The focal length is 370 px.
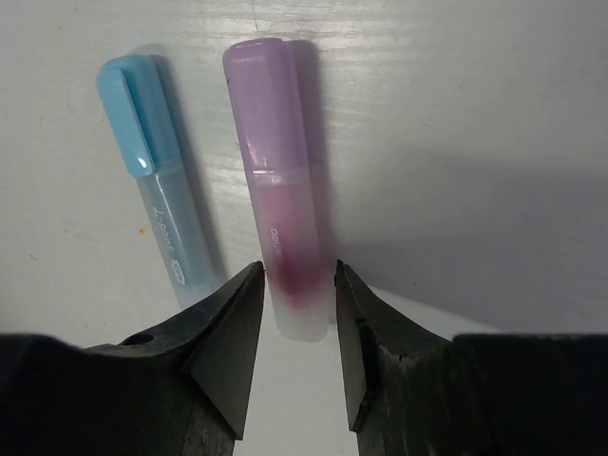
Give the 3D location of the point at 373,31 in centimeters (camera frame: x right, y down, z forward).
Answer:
(1.9, -5.9, 11.3)

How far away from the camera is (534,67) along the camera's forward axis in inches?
3.99

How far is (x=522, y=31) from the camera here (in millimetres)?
99

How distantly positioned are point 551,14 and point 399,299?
0.102m

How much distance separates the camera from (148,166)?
5.80 inches

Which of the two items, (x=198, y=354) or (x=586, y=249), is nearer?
(x=198, y=354)

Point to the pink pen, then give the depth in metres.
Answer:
[275, 190], 0.132 metres

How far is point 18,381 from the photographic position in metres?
0.032

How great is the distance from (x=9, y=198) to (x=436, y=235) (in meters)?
0.242

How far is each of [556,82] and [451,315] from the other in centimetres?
8.5

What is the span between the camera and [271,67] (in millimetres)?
114

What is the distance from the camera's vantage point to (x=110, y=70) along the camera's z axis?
136 millimetres

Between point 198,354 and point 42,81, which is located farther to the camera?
point 42,81

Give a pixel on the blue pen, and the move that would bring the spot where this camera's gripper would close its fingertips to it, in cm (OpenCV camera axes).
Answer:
[161,190], offset (-5.6, -3.3, 0.4)

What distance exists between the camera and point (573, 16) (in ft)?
0.309

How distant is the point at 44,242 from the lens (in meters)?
0.226

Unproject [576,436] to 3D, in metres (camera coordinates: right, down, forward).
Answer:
(0.020, 0.016, 0.028)

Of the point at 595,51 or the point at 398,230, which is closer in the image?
the point at 595,51
